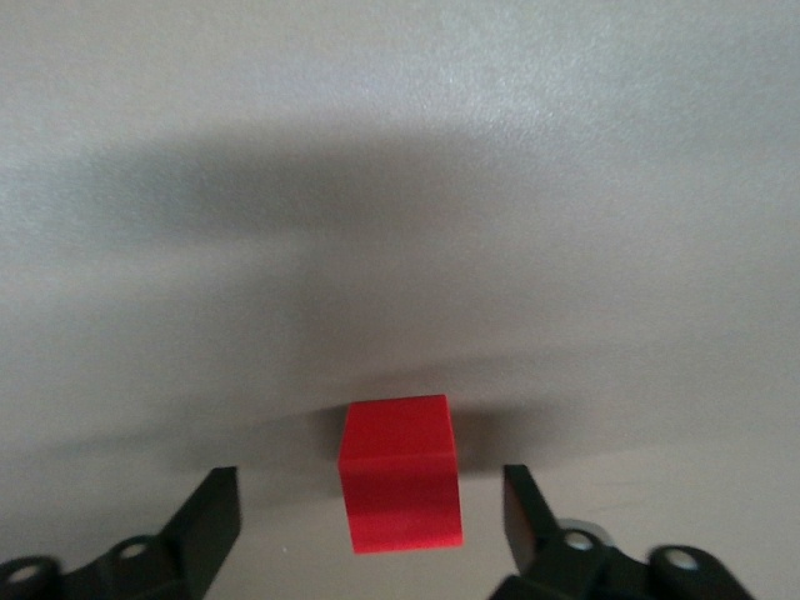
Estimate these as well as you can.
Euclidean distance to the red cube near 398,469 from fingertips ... 0.9 inches
